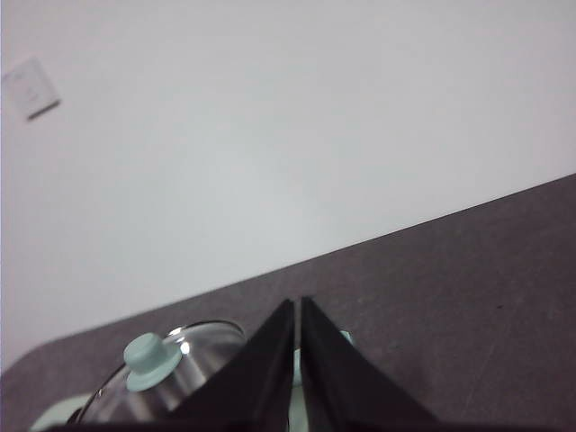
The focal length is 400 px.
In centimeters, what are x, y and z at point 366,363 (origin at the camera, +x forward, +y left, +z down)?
(8.4, -1.5, 3.1)

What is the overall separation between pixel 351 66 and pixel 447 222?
0.320m

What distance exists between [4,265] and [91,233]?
26.8 centimetres

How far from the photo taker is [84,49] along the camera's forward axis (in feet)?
2.410

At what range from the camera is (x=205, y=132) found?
2.485 ft

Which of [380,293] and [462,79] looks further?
[462,79]

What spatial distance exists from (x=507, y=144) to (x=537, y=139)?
46 mm

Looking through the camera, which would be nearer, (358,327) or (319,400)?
(319,400)

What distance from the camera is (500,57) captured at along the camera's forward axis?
63.3cm

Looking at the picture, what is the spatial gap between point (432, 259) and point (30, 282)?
908mm

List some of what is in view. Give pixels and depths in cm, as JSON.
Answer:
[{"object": "lid", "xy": [166, 369], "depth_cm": 33.4}]

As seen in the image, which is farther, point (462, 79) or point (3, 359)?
point (3, 359)

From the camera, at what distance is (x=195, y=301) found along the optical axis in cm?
88.1

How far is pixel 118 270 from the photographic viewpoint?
0.903 metres

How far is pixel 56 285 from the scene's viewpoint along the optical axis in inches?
37.35

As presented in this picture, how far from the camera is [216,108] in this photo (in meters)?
0.737

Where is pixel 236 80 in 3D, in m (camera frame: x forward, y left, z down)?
(0.713, 0.103, -0.236)

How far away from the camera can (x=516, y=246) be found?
1.885 feet
